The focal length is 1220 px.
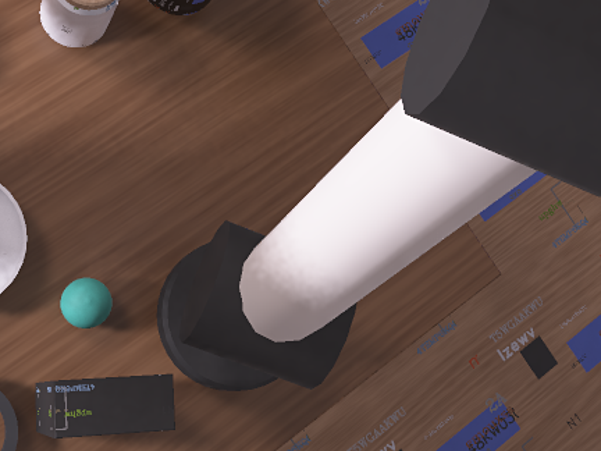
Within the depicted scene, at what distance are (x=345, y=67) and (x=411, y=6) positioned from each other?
3.398 feet

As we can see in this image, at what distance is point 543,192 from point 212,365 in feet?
4.108

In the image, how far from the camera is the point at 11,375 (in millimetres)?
1031

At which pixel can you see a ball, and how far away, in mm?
(86,302), 1014 mm

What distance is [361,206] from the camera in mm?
710

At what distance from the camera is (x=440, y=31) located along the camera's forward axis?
0.583 meters

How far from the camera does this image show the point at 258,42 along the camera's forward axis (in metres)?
1.132

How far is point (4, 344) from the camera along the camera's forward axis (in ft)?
3.388

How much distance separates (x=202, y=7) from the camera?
1109mm

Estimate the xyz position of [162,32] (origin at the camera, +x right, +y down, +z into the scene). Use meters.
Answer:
(-0.126, -0.175, 1.107)

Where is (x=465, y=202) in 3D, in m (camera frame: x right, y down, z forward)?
(0.089, -0.012, 0.656)

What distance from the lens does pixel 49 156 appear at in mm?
1064

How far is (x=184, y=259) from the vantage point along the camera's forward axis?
105.3cm

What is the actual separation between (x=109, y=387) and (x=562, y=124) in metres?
0.448

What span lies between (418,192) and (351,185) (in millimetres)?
64
